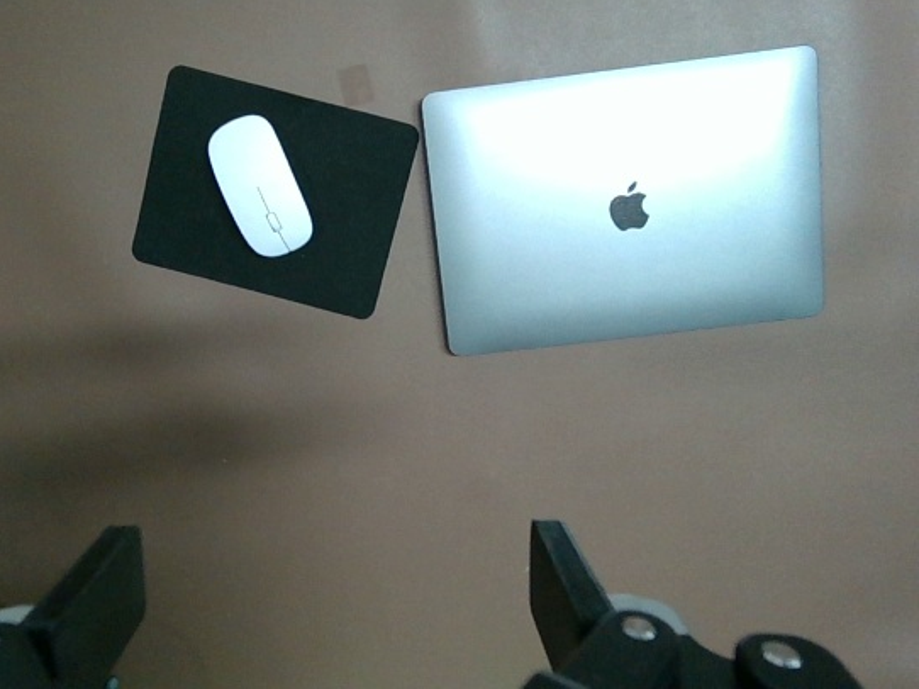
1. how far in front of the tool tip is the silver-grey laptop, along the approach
14.2 inches
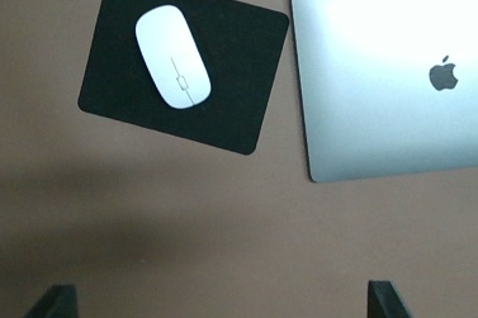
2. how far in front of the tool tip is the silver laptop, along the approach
14.5 inches
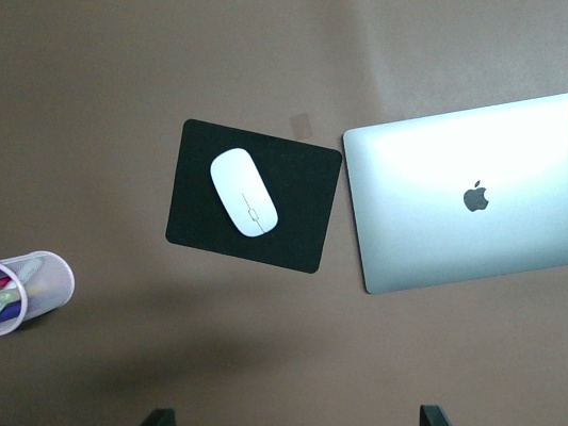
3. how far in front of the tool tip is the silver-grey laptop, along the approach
14.2 inches
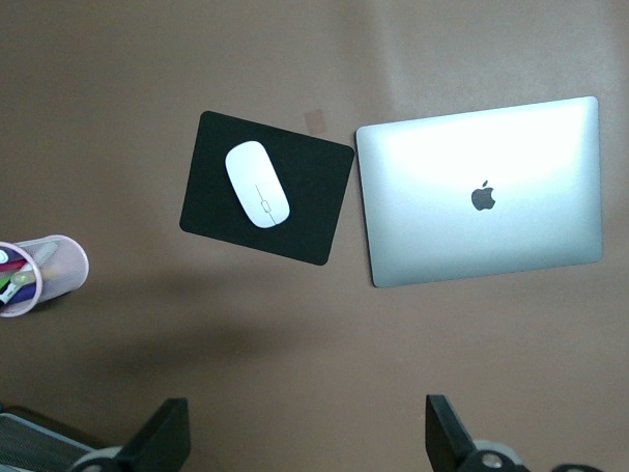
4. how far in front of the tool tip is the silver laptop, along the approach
14.2 inches
